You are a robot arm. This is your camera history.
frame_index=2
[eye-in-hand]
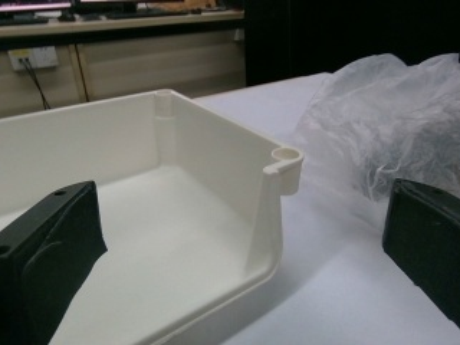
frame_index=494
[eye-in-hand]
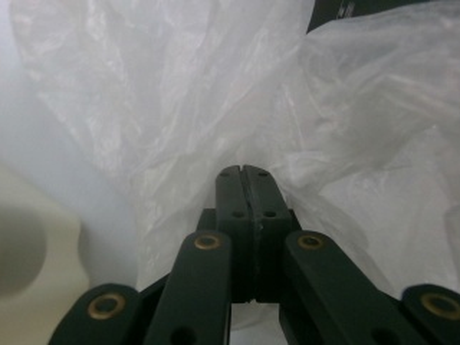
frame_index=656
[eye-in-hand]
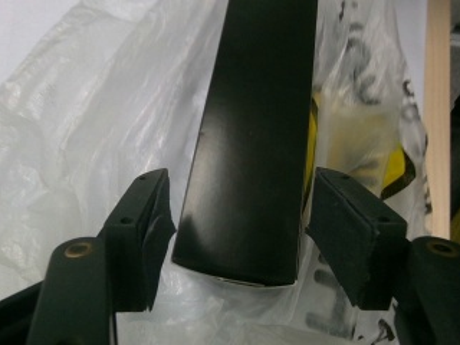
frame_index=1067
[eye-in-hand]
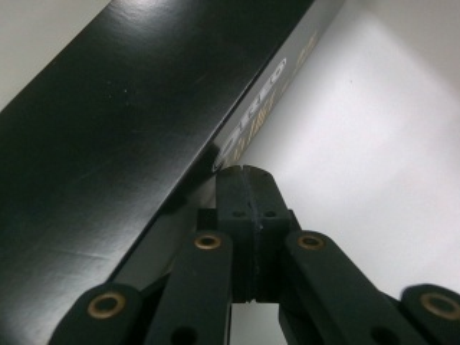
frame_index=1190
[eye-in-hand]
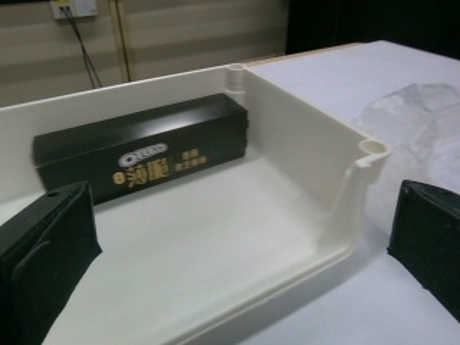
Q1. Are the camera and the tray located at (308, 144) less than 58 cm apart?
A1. yes

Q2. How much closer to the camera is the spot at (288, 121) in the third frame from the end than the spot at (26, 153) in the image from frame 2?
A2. 12.1 cm

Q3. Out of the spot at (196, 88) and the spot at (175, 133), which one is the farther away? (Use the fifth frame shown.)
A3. the spot at (196, 88)

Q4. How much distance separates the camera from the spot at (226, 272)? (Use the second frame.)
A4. about 6.2 cm

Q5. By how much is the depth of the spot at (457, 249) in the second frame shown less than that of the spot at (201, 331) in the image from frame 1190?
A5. 7.4 cm

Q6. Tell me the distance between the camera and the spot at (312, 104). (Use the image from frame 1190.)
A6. about 25.4 cm

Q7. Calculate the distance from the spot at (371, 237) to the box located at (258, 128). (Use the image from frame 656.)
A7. about 7.8 cm

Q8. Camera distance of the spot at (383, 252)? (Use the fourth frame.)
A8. about 12.5 cm

